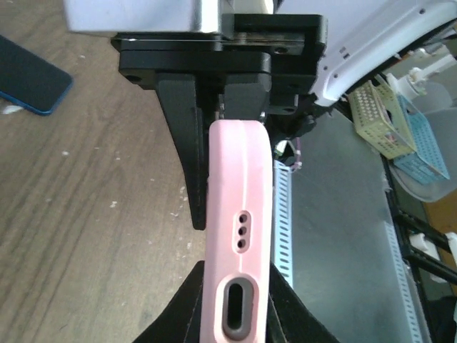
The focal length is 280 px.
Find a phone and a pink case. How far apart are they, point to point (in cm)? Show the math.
Phone: at (33, 83), depth ≈ 31.8 cm
Pink case: at (240, 181), depth ≈ 6.1 cm
Gap across the image ≈ 25.2 cm
Depth gap = 31.8 - 6.1 = 25.7 cm
Total distance = √(gap across the image² + depth gap²) = √(25.2² + 25.7²) = 36.0 cm
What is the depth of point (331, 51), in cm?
37.8
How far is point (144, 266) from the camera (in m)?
0.312
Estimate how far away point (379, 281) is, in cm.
57.6
